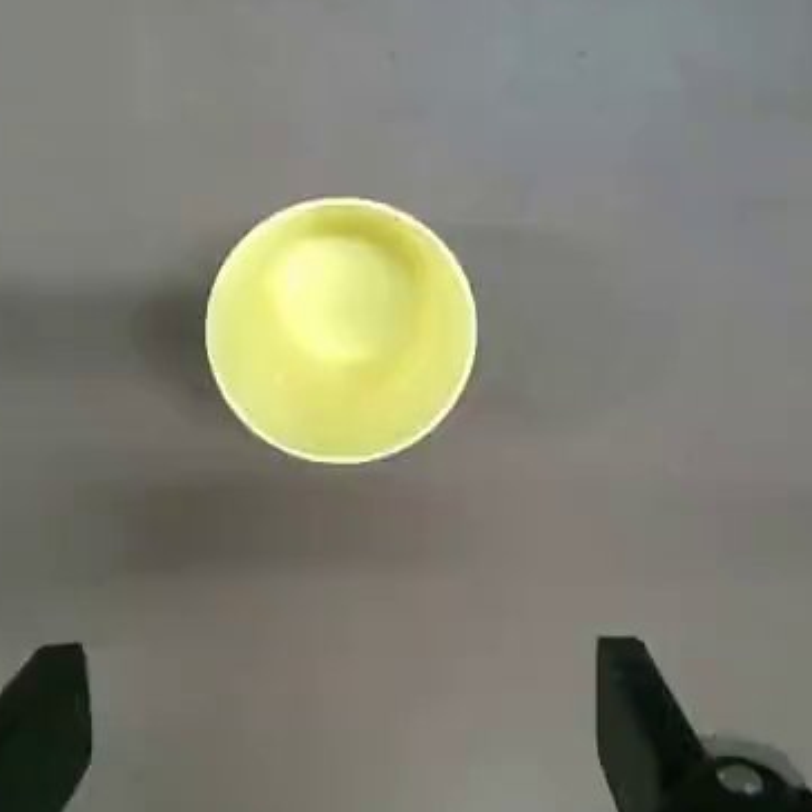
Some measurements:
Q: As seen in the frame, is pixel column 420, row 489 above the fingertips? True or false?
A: True.
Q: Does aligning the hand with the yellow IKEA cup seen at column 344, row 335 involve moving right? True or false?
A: False.
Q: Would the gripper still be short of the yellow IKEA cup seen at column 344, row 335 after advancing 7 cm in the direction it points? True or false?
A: True.
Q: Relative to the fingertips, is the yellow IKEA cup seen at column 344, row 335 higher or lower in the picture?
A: Higher.
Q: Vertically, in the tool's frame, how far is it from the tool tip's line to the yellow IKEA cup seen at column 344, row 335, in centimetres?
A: Up 3.7 cm.
